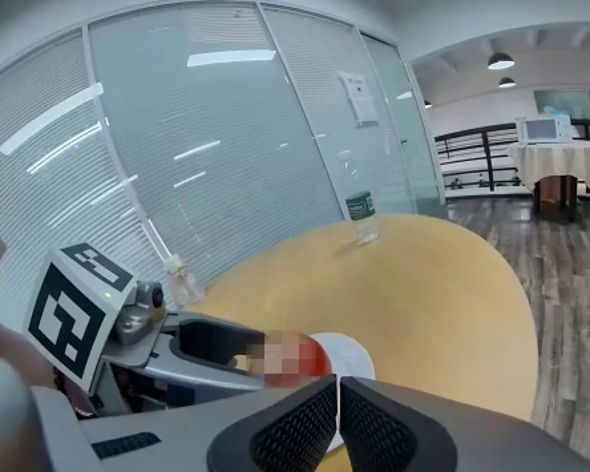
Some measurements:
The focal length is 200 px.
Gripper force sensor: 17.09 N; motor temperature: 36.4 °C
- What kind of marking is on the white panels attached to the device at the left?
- Black-and-white square marker patterns
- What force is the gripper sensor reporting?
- The gripper force sensor reports 17.09 N.
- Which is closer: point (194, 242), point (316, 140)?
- Point (194, 242)
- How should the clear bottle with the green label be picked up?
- Gently, upright, around its middle
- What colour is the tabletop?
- The tabletop is a light yellowish-brown.
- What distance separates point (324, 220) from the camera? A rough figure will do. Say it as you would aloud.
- One hundred thirty-five centimetres
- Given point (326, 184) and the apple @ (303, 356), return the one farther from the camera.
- Point (326, 184)
